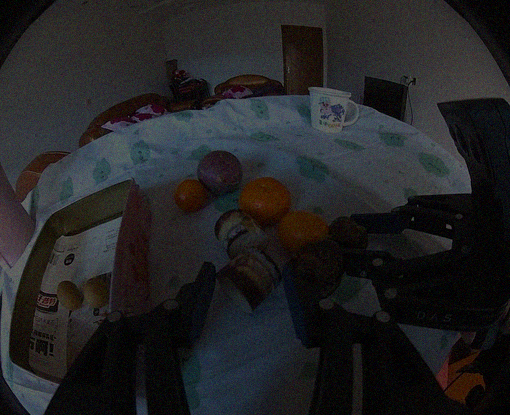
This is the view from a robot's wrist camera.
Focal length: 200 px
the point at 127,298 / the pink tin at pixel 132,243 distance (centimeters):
5.1
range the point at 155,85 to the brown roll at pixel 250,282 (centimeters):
439.2
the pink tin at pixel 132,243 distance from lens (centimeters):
13.4
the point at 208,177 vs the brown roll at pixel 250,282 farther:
point at 208,177
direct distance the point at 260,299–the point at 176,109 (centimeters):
354.9
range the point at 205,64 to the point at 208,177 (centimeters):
462.3
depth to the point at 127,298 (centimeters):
9.7
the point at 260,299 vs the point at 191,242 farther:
point at 191,242
